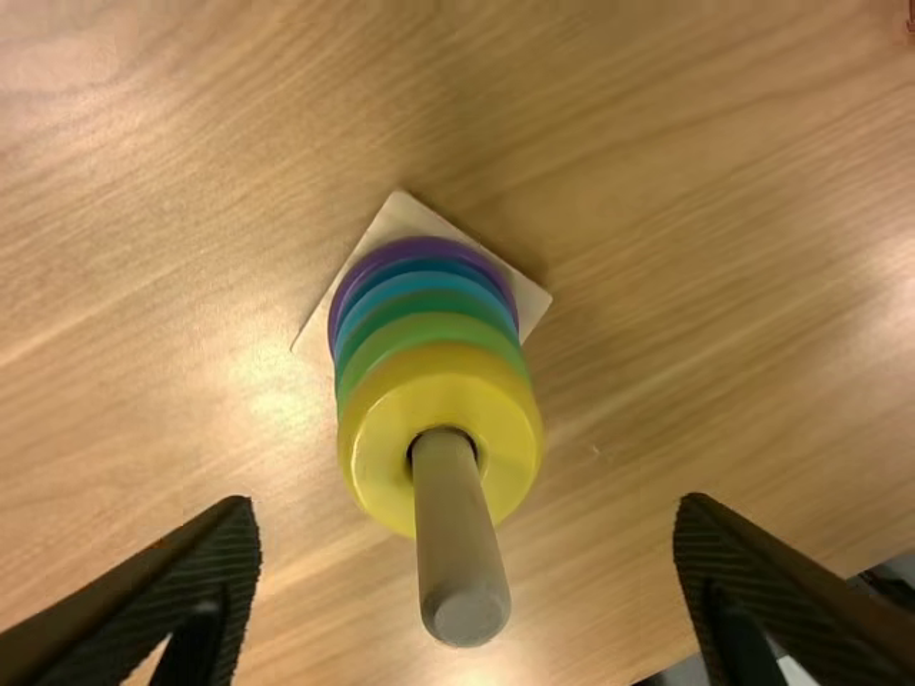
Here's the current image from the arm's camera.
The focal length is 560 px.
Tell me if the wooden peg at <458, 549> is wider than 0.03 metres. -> no
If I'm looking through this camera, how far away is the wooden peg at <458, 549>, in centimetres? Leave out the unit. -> 9
